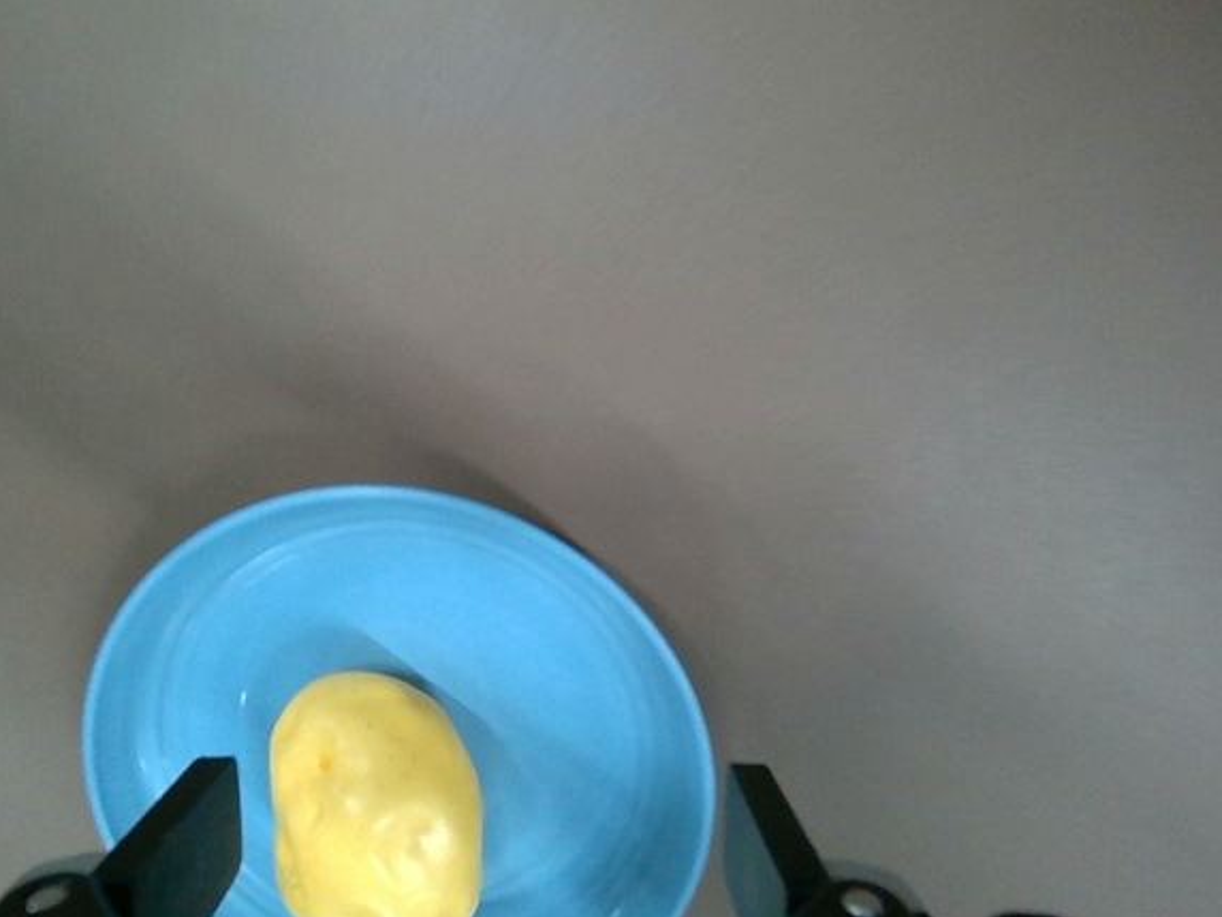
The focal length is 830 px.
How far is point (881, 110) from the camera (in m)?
0.223
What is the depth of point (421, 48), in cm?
22.7
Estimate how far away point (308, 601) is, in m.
0.257
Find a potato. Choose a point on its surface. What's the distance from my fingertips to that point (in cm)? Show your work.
Where the fingertips would meet: at (489, 781), depth ~ 16.4 cm
Potato: at (374, 819), depth ~ 22.3 cm
Forward = object depth - fingertip depth = 22.3 - 16.4 = 5.9 cm
Right of the fingertips ~ -3.5 cm
Down from the fingertips ~ 3.2 cm
Total distance = sqrt(forward**2 + right**2 + down**2) = sqrt(5.9**2 + (-3.5)**2 + 3.2**2) = 7.6 cm
